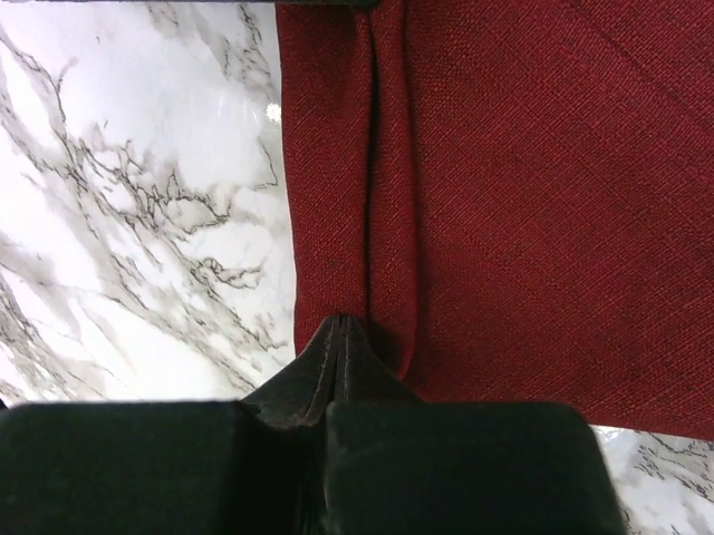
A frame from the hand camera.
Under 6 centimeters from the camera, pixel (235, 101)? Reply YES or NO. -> NO
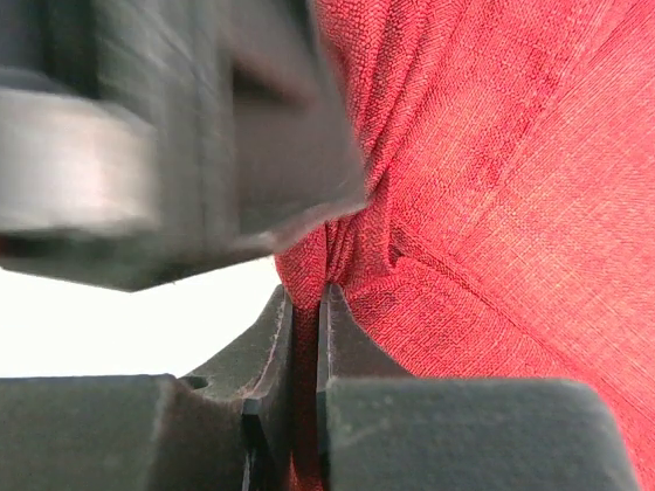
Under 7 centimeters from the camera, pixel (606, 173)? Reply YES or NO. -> NO
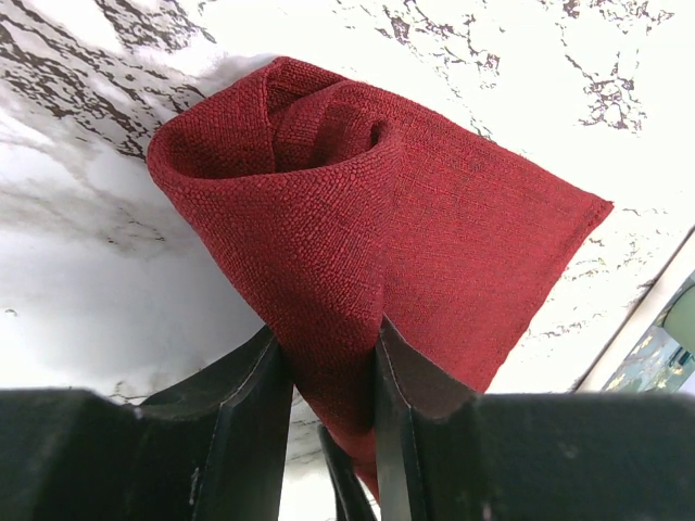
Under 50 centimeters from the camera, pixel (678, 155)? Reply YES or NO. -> YES
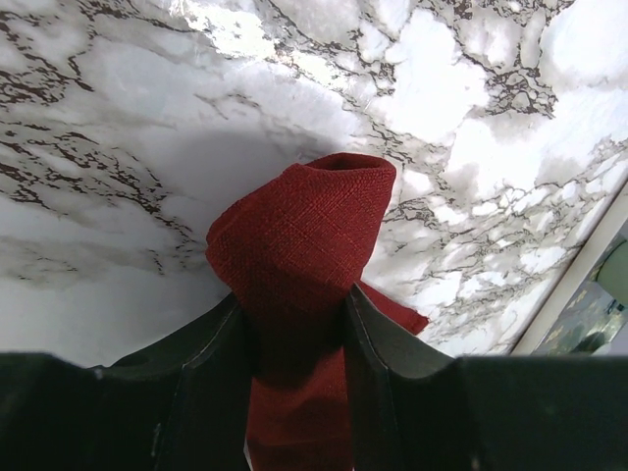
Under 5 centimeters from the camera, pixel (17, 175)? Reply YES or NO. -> NO
